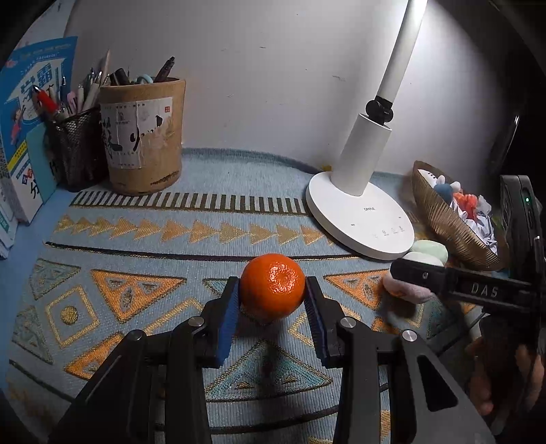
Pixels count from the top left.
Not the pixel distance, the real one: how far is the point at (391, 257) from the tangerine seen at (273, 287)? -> ~16.3 centimetres
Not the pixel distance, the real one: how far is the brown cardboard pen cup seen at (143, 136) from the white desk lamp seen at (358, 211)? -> ~24.7 centimetres
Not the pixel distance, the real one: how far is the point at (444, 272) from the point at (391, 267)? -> ~5.9 centimetres
